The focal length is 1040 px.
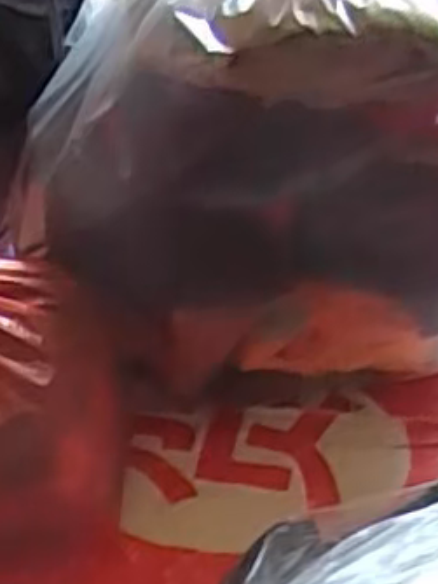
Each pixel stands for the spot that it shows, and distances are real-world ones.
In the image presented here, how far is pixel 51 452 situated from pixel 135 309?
229mm

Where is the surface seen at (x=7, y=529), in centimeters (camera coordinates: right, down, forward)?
(-18.3, 20.4, 87.2)

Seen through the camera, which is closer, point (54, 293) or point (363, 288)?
point (54, 293)

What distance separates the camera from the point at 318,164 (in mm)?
1003

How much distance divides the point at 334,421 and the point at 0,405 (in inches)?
16.57

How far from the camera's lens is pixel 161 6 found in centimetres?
98.7

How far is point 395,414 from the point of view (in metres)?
1.137

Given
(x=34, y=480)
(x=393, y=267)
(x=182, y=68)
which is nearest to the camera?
(x=34, y=480)

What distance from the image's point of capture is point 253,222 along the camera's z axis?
3.419 ft

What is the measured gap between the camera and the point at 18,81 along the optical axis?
1.057 metres

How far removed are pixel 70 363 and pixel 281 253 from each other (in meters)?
0.283

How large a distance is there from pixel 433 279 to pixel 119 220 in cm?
32.7

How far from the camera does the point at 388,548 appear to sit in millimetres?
639

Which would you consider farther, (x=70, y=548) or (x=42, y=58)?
(x=42, y=58)

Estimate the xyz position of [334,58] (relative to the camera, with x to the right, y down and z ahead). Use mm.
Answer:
(98, -197, 932)

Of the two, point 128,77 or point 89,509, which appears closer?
point 89,509

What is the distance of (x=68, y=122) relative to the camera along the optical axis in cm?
101.8

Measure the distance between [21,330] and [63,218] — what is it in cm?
19.1

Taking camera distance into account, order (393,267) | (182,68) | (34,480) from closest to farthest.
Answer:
1. (34,480)
2. (182,68)
3. (393,267)

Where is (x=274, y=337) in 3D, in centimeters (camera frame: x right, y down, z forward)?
(5.7, 4.7, 107.1)

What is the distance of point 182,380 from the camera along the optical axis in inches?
42.61

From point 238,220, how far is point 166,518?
1.003ft

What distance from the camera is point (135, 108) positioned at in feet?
3.188
